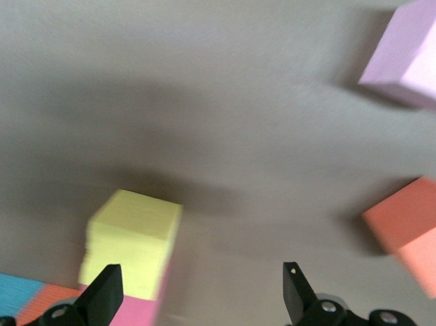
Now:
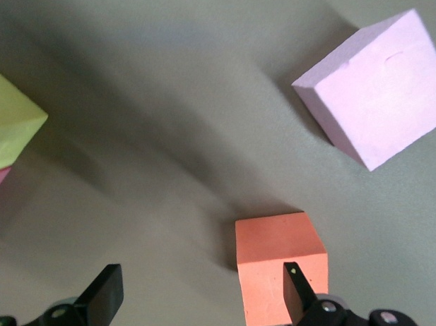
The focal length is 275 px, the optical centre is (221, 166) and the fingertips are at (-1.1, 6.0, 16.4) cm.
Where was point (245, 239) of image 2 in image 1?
[388, 223]
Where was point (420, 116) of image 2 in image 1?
out of view
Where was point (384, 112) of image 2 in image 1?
out of view
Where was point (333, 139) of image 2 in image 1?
[421, 107]
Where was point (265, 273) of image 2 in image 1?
[428, 244]
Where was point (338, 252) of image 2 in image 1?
out of view
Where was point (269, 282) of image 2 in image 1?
out of view
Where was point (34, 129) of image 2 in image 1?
[180, 219]
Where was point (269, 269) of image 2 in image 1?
[431, 240]
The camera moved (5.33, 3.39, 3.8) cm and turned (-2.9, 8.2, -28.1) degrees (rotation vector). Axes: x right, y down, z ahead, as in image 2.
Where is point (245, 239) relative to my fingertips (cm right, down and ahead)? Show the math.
In image 1: (388, 223)
Lens distortion: small
Corrected for the turn = (388, 223) rotated by (2.9, -8.2, 28.1) degrees = (299, 263)
Parallax in x = 299 - 245 = 54 px
Pixels from centre = 299 - 221 = 78 px
Depth = (focal length * move right - pixels from centre * move ahead) / parallax = (275 * 5.33 - 78 * 3.8) / 54 = (1465.75 - 296.4) / 54 = 1169.35 / 54 = 21.7 cm
Right of the camera = (x - centre x) * depth / focal length = (245 - 221) * 21.7 / 275 = 1.9 cm
Down from the camera = (y - centre y) * depth / focal length = (239 - 166) * 21.7 / 275 = 5.8 cm
Offset = (right, down, depth) - fingertips = (1.9, 5.8, 21.7) - (-1.1, 6.0, 16.4) = (3.0, -0.2, 5.3) cm
Would closing now pinch that exact spot? no
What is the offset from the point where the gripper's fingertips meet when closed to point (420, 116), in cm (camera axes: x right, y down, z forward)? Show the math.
In image 1: out of view, so can't triangulate
Depth by eye ~ 15.5 cm
Right of the camera ~ 11.4 cm
Down from the camera ~ -2.9 cm
Offset = (right, down, depth) - fingertips = (11.4, -2.9, 15.5) - (-1.1, 6.0, 16.4) = (12.5, -8.9, -0.9) cm
Would closing now pinch that exact spot? no
